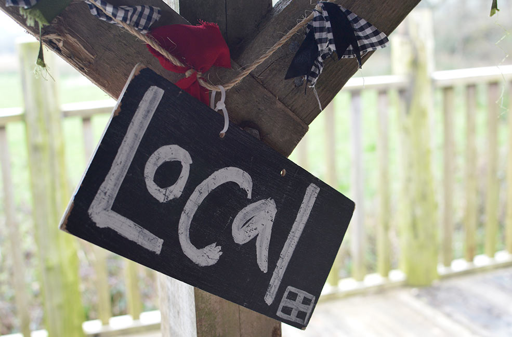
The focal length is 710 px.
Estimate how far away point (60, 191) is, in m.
2.69
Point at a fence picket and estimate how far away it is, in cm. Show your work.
Position in the image: (95, 249)
Edges: (86, 116), (106, 324)
Apparent size = √((106 - 86)² + (324 - 116)²) = 209 px
Real size ≈ 81.7 cm
Depth = focal length · real size / apparent size = 710 · 81.7 / 209 = 277.5 cm
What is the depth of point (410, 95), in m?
3.13
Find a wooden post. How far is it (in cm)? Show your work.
Position in the image: (416, 151)
Edges: (414, 11), (418, 284)
Apparent size = √((418 - 414)² + (284 - 11)²) = 273 px
Real size ≈ 121.7 cm
Depth = focal length · real size / apparent size = 710 · 121.7 / 273 = 316.5 cm
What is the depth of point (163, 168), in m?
1.09
